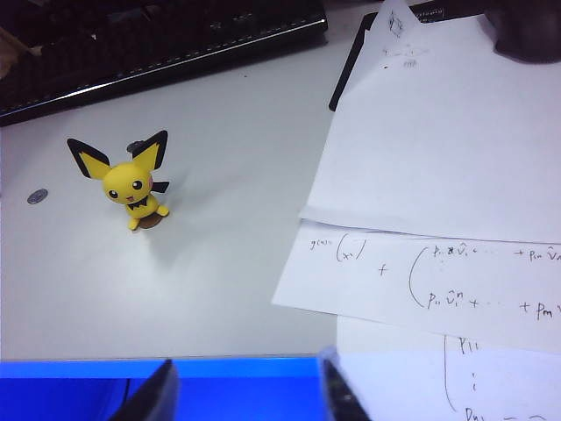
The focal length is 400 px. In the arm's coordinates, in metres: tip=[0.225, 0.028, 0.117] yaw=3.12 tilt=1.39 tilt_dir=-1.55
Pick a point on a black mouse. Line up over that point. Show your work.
Black mouse: pixel (527, 25)
Spot straight below the gripper: below the image
Gap right in the image ≈ 0.192 m
Gap up in the image ≈ 0.305 m
Image right, in the arm's axes = (cos(yaw), sin(yaw)) = (cos(3.12), sin(3.12)) = (-1.000, 0.022)
Image up, in the arm's axes = (-sin(yaw), cos(yaw)) = (-0.022, -1.000)
Move = gap right · image right + gap up · image up = 0.192 · (-1.000, 0.022) + 0.305 · (-0.022, -1.000) = (-0.199, -0.301) m
New position = tip + move = (0.225, 0.028) + (-0.199, -0.301) = (0.026, -0.273) m
Distance to move = √((-0.199)² + (-0.301)²) = 0.361 m
Lined up before the move (within 0.02 m)? 0.361 ≥ 0.02, so no
